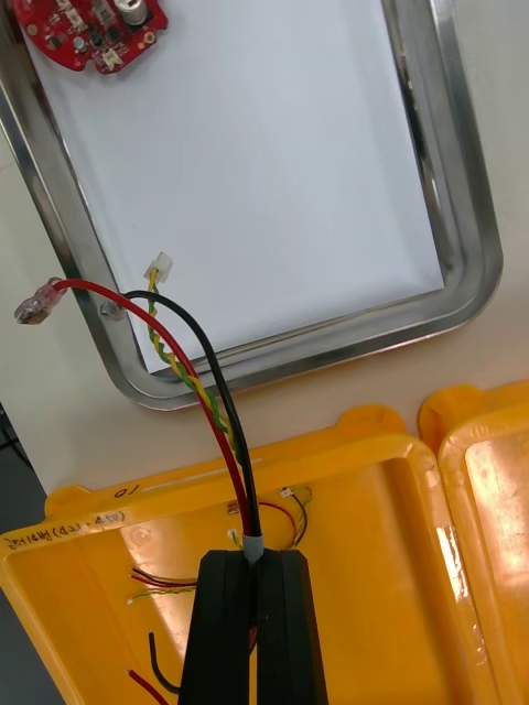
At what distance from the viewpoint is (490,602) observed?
27.1 cm

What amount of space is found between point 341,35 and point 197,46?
0.280ft

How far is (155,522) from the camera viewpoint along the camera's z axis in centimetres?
35.1

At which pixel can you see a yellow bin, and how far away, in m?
(386, 518), 0.333 m

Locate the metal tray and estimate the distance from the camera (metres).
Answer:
(468,230), 0.257 metres

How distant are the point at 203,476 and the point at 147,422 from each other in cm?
6.8

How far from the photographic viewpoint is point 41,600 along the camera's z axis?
0.315m

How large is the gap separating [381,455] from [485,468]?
0.119 m

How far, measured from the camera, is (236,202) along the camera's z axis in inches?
11.09

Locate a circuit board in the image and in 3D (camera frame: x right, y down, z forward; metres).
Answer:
[95,33], at (-0.093, -0.186, 0.251)

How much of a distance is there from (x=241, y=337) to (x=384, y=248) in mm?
112

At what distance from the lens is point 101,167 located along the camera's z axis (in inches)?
11.15

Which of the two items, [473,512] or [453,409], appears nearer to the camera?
[473,512]

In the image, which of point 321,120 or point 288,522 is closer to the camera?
point 321,120

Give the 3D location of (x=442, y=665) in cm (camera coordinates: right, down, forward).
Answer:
(15.9, 26.7, 36.5)

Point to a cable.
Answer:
(200, 384)

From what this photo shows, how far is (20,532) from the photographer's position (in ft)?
0.940

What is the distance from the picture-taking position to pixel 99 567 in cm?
36.8

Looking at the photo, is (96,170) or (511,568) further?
(511,568)

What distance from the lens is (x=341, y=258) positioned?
28.6 centimetres

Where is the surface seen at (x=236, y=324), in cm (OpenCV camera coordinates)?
(-1.3, -1.9, 30.4)
